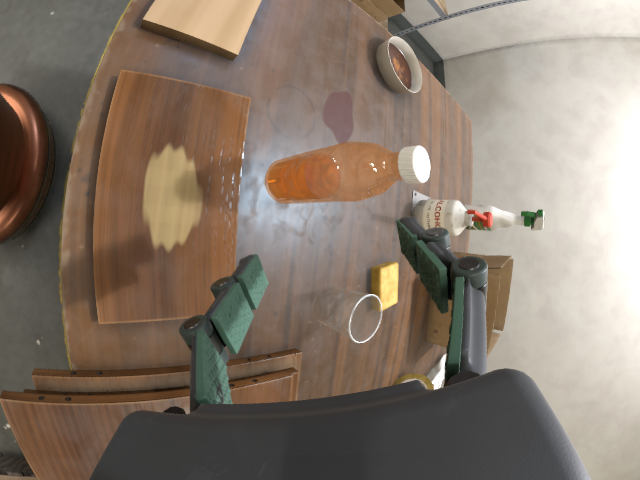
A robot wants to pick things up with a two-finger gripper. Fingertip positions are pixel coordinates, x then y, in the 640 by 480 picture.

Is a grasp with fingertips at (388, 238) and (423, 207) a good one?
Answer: No

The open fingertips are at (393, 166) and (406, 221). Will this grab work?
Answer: No

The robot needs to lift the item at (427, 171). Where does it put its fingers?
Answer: [[386, 136], [394, 197]]

